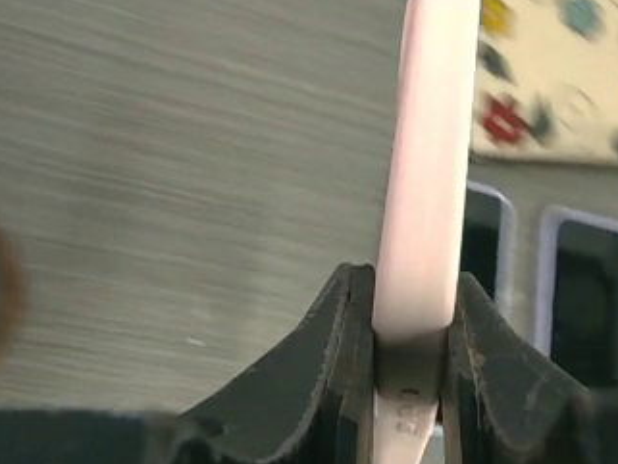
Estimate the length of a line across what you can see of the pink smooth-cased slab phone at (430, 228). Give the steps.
Real size ≈ 1.2 cm
Endpoints: (383, 223), (461, 232)
Apparent size = √((461 - 383)² + (232 - 223)²) = 79 px
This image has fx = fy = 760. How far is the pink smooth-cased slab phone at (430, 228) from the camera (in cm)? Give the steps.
Depth = focal length · real size / apparent size = 760 · 1.2 / 79 = 11.5 cm
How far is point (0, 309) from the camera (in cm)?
34.5
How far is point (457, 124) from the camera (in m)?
0.124
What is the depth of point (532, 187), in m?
0.506
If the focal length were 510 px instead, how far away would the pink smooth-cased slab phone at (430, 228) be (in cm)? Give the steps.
Depth = focal length · real size / apparent size = 510 · 1.2 / 79 = 7.7 cm
